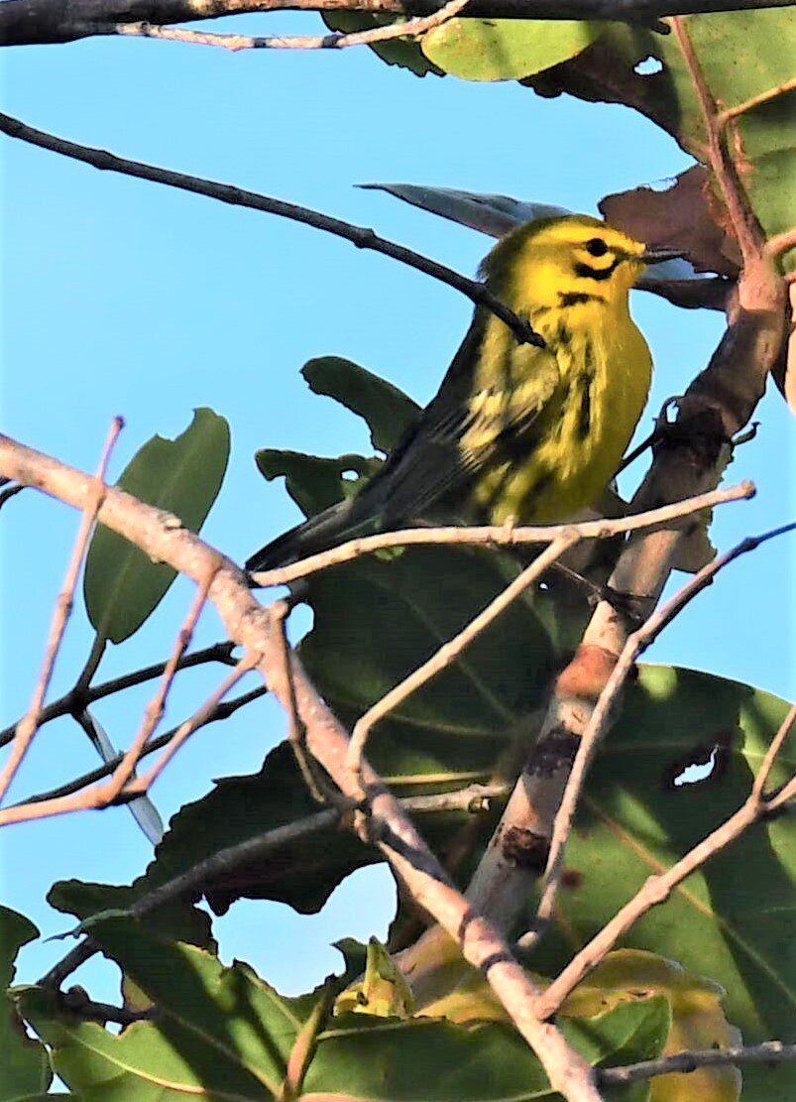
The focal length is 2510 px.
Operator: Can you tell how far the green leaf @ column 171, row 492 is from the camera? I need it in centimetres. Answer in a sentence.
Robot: In this image, the depth of the green leaf @ column 171, row 492 is roughly 50.9 centimetres.
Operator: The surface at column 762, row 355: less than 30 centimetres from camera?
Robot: Nope
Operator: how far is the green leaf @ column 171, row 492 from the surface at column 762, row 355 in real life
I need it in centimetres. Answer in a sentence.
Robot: The 3D distance between the surface at column 762, row 355 and the green leaf @ column 171, row 492 comes to 12.9 centimetres.
